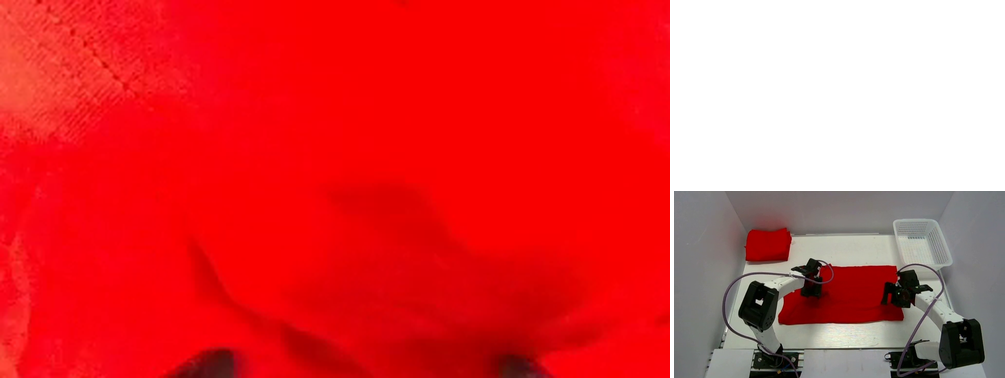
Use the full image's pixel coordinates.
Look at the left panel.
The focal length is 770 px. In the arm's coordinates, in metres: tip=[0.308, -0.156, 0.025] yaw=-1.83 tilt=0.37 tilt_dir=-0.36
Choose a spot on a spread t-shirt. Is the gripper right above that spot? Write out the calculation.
Spread t-shirt: at (369, 102)
Where the gripper would land: (363, 343)
Offset right in the picture ≈ 0.002 m
Offset up in the picture ≈ 0.051 m
Picture right, in the arm's axes = (cos(yaw), sin(yaw)) = (cos(-1.83), sin(-1.83)) = (-0.256, -0.967)
Picture up, in the arm's axes = (-sin(yaw), cos(yaw)) = (0.967, -0.256)
Move = offset right * picture right + offset up * picture up = 0.002 * (-0.256, -0.967) + 0.051 * (0.967, -0.256) = (0.049, -0.015) m
Goal = tip + move = (0.308, -0.156) + (0.049, -0.015) = (0.357, -0.171) m
Distance to move = sqrt(0.049^2 + (-0.015)^2) = 0.051 m
Lined up (within 0.02 m)? 0.051 >= 0.02, so no
